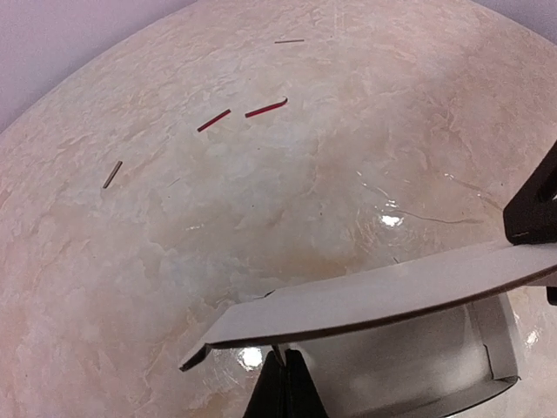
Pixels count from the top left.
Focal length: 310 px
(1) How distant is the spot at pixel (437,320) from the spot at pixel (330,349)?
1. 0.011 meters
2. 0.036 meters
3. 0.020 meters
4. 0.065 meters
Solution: 4
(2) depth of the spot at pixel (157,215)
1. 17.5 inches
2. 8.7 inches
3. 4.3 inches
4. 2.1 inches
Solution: 2
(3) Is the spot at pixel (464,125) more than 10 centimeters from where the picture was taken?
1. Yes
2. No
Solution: 1
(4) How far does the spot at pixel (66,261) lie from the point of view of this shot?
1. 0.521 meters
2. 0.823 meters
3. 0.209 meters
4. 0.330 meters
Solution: 3
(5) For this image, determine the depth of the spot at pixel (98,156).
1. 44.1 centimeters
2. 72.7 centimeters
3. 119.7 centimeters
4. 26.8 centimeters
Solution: 4
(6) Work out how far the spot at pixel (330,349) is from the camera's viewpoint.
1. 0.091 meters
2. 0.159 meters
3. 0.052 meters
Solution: 2
